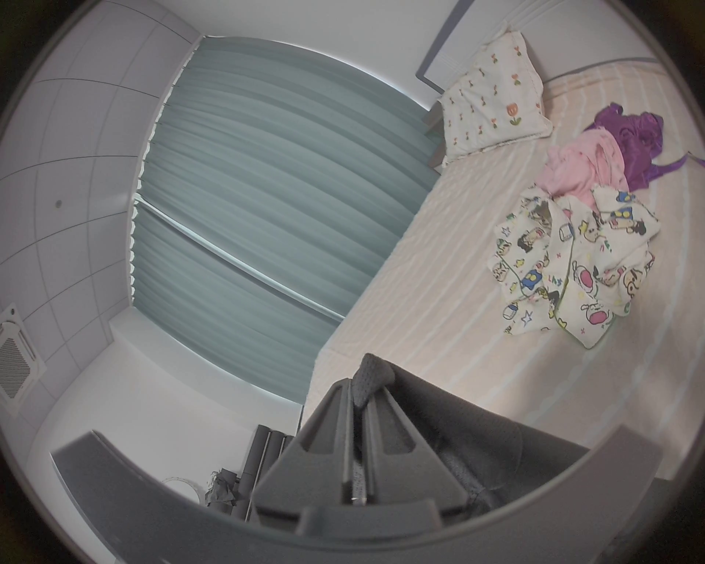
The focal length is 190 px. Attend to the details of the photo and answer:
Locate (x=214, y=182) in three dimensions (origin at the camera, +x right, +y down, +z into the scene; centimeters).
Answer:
(-112.5, -81.6, 123.0)

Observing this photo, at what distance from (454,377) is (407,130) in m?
1.535

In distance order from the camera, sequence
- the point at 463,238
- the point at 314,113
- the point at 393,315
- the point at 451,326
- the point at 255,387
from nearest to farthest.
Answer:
1. the point at 451,326
2. the point at 463,238
3. the point at 393,315
4. the point at 314,113
5. the point at 255,387

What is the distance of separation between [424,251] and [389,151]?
0.917 metres

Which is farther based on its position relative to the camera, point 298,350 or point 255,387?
point 255,387

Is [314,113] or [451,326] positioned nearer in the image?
[451,326]

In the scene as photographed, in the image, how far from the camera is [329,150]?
1179 mm

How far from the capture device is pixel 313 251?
1475 millimetres

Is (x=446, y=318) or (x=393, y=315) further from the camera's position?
(x=393, y=315)

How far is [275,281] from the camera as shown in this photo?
1561mm

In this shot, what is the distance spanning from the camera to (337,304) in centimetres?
166.4

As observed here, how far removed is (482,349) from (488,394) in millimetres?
90

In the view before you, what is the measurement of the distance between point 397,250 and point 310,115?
115.4 cm

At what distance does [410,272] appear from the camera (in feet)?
2.531

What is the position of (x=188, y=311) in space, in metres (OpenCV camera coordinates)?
(-1.845, 0.331, 1.724)

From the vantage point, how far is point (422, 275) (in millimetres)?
676

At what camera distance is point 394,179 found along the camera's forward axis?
126.6cm

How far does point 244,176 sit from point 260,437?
2.613 m

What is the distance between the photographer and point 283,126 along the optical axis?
1094 millimetres

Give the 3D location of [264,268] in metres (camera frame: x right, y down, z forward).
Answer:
(-0.743, -0.117, 1.526)

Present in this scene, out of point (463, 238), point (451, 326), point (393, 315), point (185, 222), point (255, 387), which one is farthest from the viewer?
point (255, 387)

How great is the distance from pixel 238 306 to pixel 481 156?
210.6 centimetres

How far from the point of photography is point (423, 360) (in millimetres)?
454
